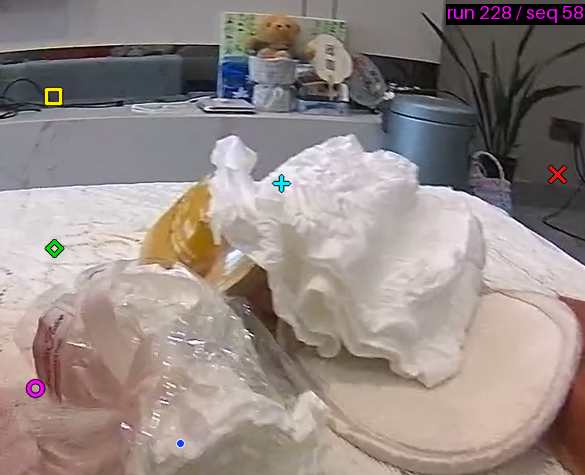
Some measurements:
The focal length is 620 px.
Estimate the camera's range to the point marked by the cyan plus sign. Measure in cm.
26.1

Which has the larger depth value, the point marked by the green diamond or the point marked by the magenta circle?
point marked by the green diamond

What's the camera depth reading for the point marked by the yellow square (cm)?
172.1

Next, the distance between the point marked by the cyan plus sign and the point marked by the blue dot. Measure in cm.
14.7

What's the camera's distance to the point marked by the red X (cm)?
227.9

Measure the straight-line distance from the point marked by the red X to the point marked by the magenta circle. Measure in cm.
237.1

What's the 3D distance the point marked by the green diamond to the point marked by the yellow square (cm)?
151.9

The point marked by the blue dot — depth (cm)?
13.3

